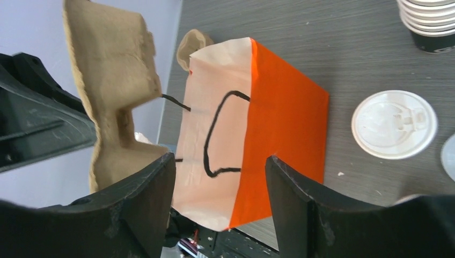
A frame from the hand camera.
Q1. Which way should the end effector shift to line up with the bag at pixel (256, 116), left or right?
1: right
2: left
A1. 1: right

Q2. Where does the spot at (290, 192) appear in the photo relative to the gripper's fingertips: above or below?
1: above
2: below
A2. 2: below

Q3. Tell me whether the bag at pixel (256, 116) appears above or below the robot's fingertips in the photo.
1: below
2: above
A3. 2: above

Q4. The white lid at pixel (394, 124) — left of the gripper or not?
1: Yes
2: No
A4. 2: No

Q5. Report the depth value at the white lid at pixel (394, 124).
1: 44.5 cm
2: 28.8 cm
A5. 2: 28.8 cm

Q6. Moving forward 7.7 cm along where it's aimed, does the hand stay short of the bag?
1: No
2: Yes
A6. 2: Yes

